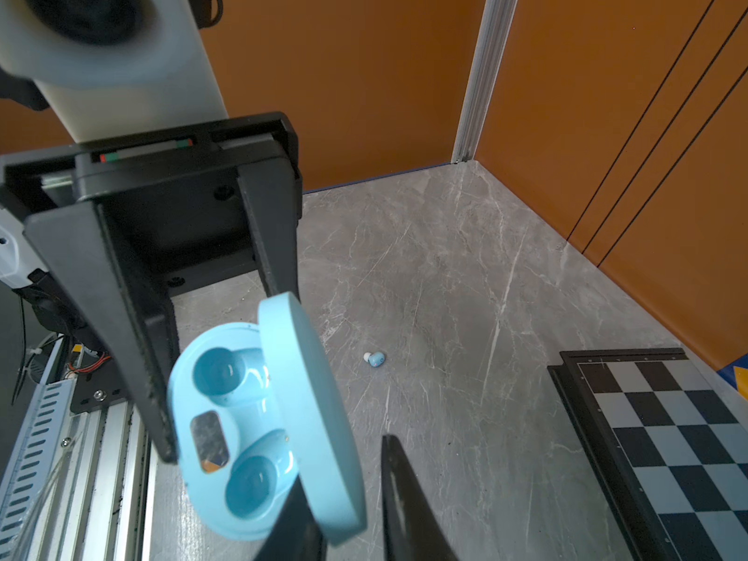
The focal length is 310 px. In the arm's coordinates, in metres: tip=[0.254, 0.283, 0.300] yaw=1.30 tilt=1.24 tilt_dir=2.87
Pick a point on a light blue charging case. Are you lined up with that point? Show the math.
Light blue charging case: pixel (255, 398)
Spot straight below the gripper: (352, 451)
Gap right in the image: about -0.030 m
Gap up in the image: about 0.012 m
Image right, in the arm's axes = (cos(yaw), sin(yaw)) = (cos(1.30), sin(1.30)) = (0.267, 0.964)
Image up, in the arm's axes = (-sin(yaw), cos(yaw)) = (-0.964, 0.267)
Move = gap right * image right + gap up * image up = -0.030 * (0.267, 0.964) + 0.012 * (-0.964, 0.267) = (-0.020, -0.026) m
Target = tip + move = (0.254, 0.283) + (-0.020, -0.026) = (0.234, 0.257) m
Distance to move = sqrt((-0.020)^2 + (-0.026)^2) = 0.033 m
Lined up (within 0.02 m)? 0.033 >= 0.02, so no
